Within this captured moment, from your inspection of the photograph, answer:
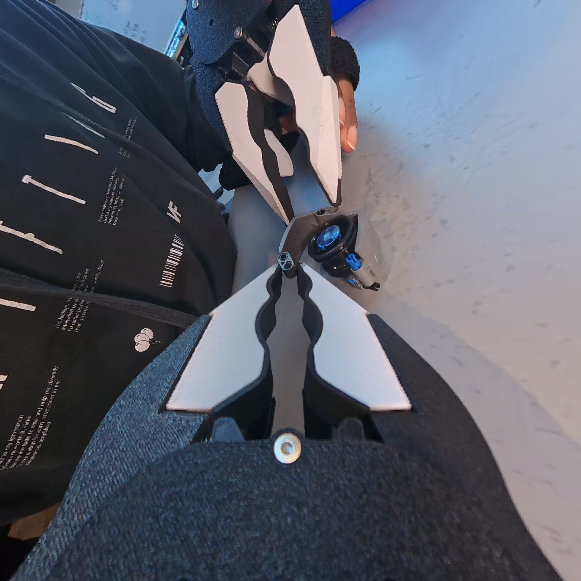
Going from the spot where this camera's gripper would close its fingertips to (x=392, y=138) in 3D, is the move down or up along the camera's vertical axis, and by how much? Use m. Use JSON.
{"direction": "up", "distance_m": 0.097}

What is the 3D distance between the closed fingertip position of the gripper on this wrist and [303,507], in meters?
0.121

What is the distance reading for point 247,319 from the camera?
92mm

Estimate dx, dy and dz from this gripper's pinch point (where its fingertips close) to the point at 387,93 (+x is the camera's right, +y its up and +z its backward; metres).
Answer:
(0.080, 0.147, -0.048)

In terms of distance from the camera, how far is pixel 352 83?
0.164 meters

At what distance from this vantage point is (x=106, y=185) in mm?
197

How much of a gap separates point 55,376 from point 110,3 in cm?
326.9

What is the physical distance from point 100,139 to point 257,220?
0.154 meters

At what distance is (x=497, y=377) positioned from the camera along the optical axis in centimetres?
9.6

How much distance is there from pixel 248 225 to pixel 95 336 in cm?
19.0

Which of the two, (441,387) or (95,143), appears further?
(95,143)

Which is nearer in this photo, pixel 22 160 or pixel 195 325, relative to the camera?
pixel 195 325

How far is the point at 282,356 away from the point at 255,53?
0.203 m

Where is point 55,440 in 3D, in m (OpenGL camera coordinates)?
(-0.157, -0.100, -0.163)

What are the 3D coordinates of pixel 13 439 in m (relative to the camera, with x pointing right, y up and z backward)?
(-0.168, -0.090, -0.147)

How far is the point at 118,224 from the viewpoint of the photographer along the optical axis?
7.77 inches

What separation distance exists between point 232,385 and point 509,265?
12.3 cm

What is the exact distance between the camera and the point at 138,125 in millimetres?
253

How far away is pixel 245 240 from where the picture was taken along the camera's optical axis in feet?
0.954

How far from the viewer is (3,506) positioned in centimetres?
15.2

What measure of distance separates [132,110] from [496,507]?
370 mm

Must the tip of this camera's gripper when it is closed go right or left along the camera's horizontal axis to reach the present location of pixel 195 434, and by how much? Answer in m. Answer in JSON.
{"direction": "left", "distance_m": 0.022}

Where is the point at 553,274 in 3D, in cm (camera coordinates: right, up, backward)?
(10.2, 0.6, -9.5)

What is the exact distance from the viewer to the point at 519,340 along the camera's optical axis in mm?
95

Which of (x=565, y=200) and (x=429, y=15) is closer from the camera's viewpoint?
(x=565, y=200)

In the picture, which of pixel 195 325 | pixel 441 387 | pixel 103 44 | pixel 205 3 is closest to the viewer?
pixel 441 387

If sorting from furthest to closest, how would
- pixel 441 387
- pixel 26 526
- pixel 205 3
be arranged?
pixel 26 526 > pixel 205 3 > pixel 441 387
